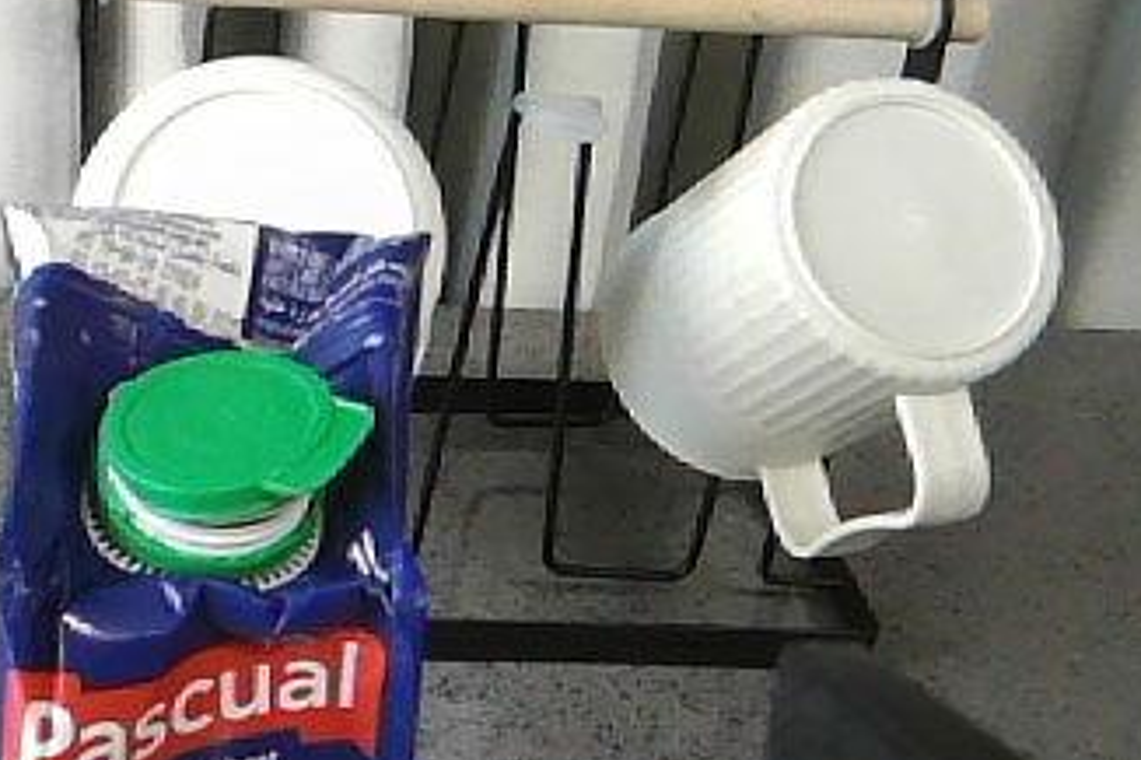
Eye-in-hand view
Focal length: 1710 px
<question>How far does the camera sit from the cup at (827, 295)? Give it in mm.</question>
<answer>I'd estimate 386 mm.</answer>
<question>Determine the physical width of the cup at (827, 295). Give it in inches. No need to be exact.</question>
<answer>Roughly 4 in.</answer>
